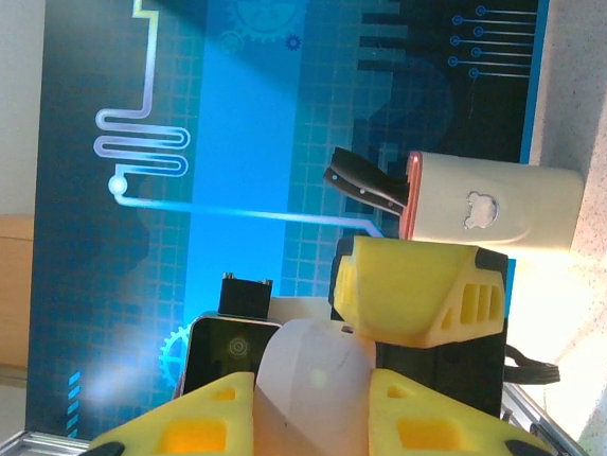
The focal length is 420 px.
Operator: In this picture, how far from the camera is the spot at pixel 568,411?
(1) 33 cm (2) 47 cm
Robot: 2
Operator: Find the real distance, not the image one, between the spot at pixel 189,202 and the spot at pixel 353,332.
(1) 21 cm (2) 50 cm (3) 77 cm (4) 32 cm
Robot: 3
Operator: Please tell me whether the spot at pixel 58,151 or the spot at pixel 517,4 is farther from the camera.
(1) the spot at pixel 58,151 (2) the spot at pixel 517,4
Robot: 1
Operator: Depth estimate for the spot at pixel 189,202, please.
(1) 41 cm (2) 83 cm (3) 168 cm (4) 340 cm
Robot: 2
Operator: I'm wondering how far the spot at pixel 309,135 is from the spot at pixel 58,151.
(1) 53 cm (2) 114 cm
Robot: 1
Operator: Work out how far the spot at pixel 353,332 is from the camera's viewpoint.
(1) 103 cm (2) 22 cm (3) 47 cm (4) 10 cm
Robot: 4
